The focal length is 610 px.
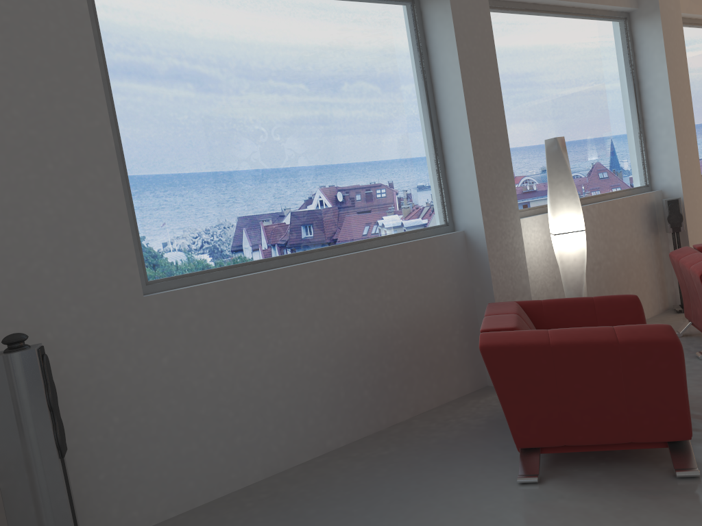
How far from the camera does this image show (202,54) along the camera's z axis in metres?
3.59

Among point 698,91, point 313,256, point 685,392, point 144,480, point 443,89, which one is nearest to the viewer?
point 685,392

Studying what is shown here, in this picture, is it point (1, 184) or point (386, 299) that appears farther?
point (386, 299)

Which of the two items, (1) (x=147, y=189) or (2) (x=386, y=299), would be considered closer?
(1) (x=147, y=189)

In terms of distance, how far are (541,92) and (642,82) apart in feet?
4.94

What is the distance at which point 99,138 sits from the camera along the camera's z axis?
3.13m

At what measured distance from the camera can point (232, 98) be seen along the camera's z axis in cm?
369

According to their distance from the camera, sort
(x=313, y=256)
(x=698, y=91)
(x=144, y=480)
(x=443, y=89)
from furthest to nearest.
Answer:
(x=698, y=91) > (x=443, y=89) > (x=313, y=256) > (x=144, y=480)

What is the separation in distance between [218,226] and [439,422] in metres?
1.92

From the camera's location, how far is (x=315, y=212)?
157 inches

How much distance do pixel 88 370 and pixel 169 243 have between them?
81 centimetres

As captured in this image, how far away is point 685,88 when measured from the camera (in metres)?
6.05

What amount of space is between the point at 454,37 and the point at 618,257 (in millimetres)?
2698

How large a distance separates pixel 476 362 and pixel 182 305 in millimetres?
2309

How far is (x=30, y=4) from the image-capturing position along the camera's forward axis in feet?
9.76

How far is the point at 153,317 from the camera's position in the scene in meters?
3.26

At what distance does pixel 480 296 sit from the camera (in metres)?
4.54

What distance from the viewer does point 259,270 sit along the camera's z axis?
372 centimetres

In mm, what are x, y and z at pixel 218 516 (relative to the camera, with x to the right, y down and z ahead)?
(-697, 1334, 3192)

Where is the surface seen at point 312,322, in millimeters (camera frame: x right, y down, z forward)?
(-242, 375, 3802)

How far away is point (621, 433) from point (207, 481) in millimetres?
2193

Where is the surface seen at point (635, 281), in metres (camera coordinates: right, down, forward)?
(2.72, 0.17, 5.80)

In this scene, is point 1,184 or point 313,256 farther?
point 313,256
